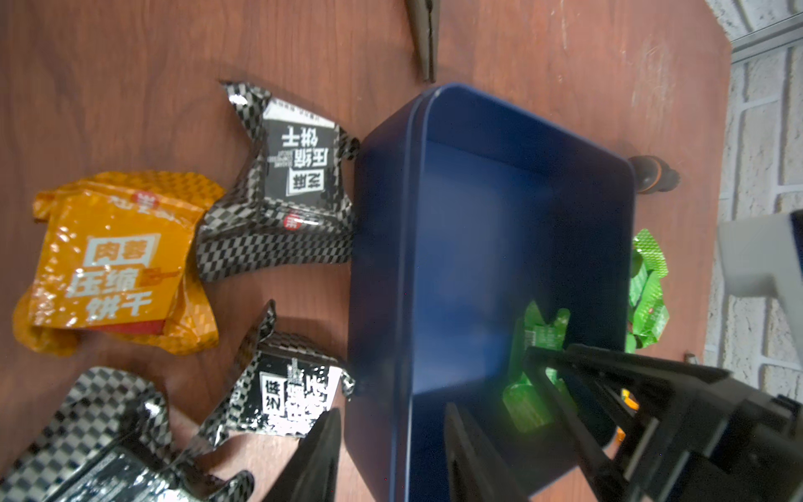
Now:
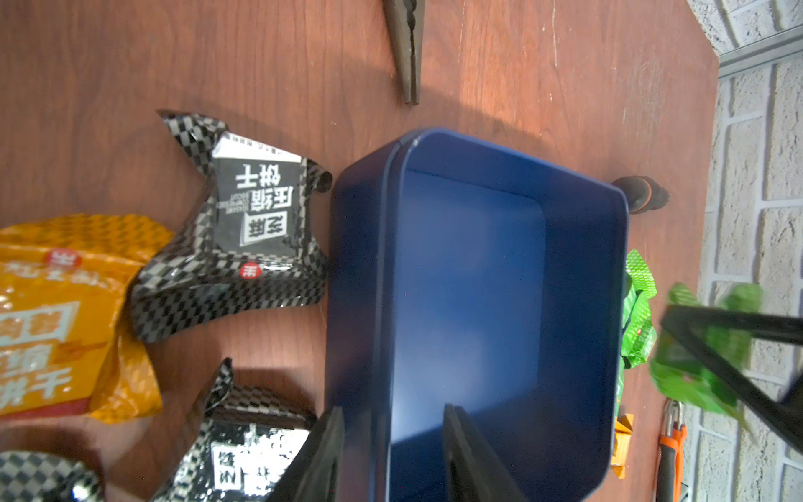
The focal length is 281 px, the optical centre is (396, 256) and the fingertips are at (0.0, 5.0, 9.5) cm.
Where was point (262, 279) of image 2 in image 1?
[300, 232]
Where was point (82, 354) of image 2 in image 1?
[160, 280]
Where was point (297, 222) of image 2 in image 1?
[331, 180]
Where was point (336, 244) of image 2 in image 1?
[363, 205]
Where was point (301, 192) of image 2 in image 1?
[335, 154]
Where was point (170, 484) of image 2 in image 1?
[223, 407]
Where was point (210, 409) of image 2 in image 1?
[259, 342]
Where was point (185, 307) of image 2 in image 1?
[236, 253]
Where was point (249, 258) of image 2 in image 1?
[293, 208]
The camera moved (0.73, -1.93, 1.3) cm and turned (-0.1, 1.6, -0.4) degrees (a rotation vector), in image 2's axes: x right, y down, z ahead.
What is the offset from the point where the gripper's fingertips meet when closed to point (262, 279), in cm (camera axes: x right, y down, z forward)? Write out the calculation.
In image 1: (300, 232)
Lens distortion: small, but non-square pixels can throw off triangulation
Depth ~ 11.0 cm
Right of the camera = (x - centre x) * depth / focal length = (262 - 396) * 11.0 / 281 = -5.2 cm
Down from the camera = (y - centre y) * depth / focal length = (279 - 256) * 11.0 / 281 = 0.9 cm
Offset = (right, down, depth) - fingertips = (-5.2, 0.9, 11.0) - (0.0, 5.0, 9.5) = (-5.2, -4.1, 1.5) cm
Is that point where the fingertips would close? no
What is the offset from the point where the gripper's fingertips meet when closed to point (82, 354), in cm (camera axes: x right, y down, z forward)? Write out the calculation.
In image 1: (160, 280)
Lens distortion: small
Without the rotation = (160, 280) rotated by (0.1, -1.6, 0.4) degrees = (146, 278)
Disparity in y = 278 - 354 = -76 px
Pixels from centre = 278 - 256 = 22 px
Depth = (focal length * move down - pixels from centre * move ahead) / disparity = (281 * (-1.93) - 22 * 1.3) / (-76) = (-542.33 - 28.6) / (-76) = -570.93 / (-76) = 7.5 cm
Right of the camera = (x - centre x) * depth / focal length = (82 - 396) * 7.5 / 281 = -8.4 cm
Down from the camera = (y - centre y) * depth / focal length = (354 - 256) * 7.5 / 281 = 2.6 cm
Offset = (right, down, depth) - fingertips = (-8.4, 2.6, 7.5) - (0.0, 5.0, 9.5) = (-8.4, -2.4, -2.0) cm
Is that point where the fingertips would close? no
